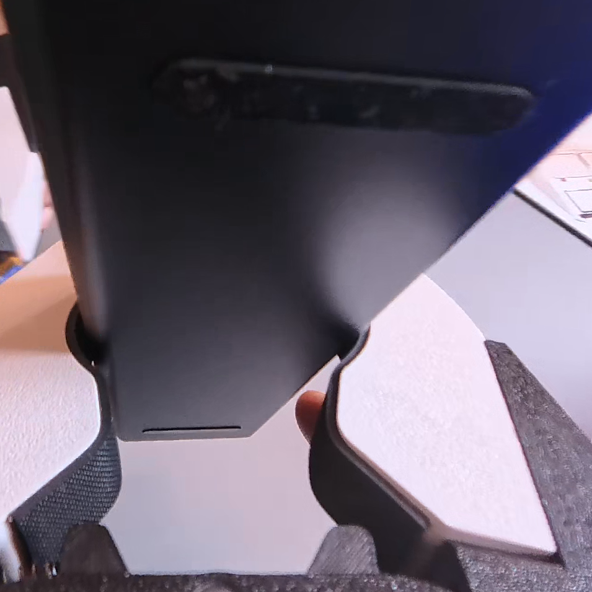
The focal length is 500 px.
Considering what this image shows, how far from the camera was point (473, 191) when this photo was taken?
0.061m

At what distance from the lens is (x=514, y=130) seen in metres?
0.054

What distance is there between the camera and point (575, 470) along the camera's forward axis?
0.252 feet

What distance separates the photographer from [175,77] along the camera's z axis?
41 mm

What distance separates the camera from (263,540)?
20.4 centimetres

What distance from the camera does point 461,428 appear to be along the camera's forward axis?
80 millimetres

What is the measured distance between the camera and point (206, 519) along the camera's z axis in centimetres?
20.5

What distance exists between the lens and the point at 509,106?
5.0cm
